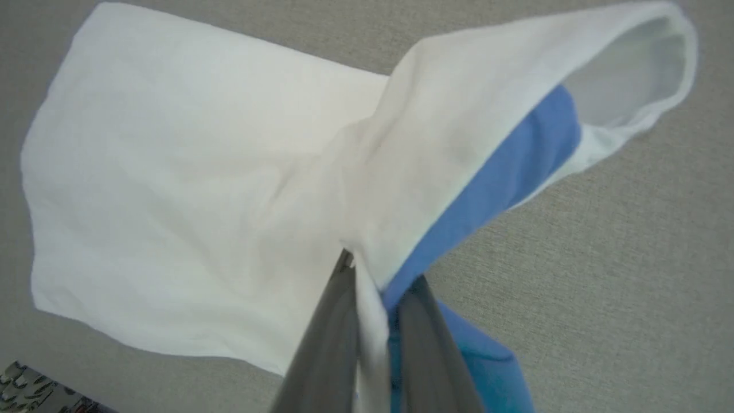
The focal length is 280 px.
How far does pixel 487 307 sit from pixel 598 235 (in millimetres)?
82

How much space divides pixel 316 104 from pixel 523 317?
18.4cm

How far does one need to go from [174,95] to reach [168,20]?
0.059 metres

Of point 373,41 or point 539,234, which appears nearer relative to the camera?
point 539,234

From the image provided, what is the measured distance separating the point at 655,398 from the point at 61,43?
488 millimetres

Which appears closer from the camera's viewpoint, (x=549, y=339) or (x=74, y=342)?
(x=549, y=339)

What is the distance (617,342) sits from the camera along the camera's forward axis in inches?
6.32

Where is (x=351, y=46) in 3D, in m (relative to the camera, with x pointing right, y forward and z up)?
(-0.011, 0.193, 0.110)

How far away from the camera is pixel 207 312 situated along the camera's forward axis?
184mm

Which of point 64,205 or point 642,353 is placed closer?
point 642,353

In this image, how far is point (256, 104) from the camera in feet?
0.621

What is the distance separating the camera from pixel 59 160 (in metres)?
0.192

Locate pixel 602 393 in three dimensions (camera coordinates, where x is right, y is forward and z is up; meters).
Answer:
(0.137, 0.158, -0.110)

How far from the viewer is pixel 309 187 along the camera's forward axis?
0.556ft

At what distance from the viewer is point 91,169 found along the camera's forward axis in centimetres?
19.1

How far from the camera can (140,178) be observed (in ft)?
0.624

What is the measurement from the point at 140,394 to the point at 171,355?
43mm

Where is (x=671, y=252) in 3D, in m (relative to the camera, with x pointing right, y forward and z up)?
(0.187, 0.165, -0.028)

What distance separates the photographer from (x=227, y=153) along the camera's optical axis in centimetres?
18.7

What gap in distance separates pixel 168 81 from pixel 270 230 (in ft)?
0.434

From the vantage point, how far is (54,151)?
0.193 meters
